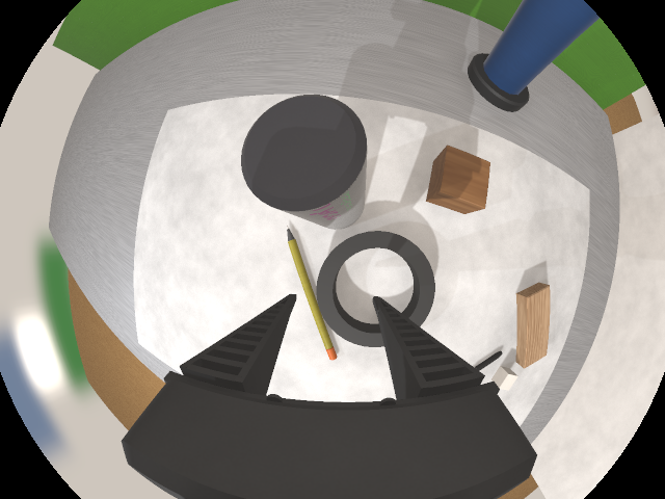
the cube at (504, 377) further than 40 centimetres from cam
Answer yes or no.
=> no
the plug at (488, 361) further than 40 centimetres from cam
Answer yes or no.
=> no
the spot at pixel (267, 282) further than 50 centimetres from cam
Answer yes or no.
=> no
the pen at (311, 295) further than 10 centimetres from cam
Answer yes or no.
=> yes
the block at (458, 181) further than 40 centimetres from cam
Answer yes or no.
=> no
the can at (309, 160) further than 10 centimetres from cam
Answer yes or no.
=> no
